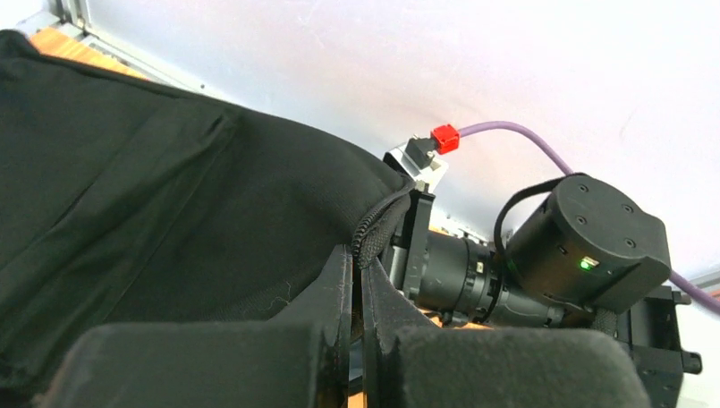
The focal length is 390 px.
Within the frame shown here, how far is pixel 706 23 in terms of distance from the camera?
361 millimetres

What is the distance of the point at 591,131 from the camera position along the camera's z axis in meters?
0.474

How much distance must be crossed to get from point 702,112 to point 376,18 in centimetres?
37.5

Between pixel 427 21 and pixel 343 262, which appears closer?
pixel 343 262

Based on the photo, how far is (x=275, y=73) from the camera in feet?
1.727

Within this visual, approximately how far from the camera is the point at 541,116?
477 millimetres

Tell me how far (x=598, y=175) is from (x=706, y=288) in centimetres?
27.8

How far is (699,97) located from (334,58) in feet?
1.350

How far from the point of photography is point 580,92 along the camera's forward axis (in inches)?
17.37

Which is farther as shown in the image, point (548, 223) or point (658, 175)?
point (658, 175)

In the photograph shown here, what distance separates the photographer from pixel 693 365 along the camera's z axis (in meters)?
0.217

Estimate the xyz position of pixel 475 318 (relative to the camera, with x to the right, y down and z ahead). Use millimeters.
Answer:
(80, 79, 265)

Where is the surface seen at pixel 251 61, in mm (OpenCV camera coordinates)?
(-145, -192, 520)

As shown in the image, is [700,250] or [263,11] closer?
[263,11]

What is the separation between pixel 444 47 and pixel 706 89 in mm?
277

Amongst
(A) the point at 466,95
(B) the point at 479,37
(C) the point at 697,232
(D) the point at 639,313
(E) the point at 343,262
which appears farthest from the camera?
(C) the point at 697,232

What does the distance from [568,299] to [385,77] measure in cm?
35.0

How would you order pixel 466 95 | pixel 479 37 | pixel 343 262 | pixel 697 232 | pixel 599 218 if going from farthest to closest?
pixel 697 232 → pixel 466 95 → pixel 479 37 → pixel 599 218 → pixel 343 262

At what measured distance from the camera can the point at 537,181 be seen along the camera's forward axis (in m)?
0.556

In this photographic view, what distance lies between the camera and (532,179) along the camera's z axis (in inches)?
21.89

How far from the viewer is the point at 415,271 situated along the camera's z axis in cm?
24.1

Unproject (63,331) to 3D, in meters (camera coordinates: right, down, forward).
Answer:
(-0.191, 0.082, 0.245)

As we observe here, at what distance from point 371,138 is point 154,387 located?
1.817 feet
